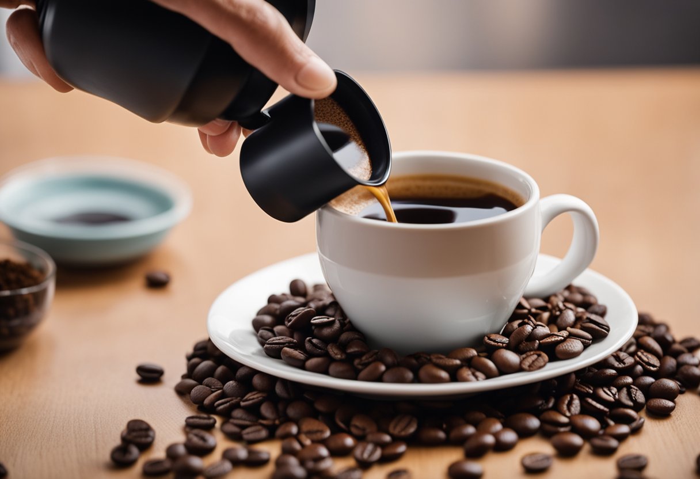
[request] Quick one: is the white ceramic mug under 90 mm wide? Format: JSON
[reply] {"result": true}
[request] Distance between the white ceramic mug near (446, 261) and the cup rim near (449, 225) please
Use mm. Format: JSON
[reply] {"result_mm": 12}
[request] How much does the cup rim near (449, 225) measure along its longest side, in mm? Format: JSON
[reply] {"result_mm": 79}
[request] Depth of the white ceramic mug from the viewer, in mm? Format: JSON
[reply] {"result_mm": 417}
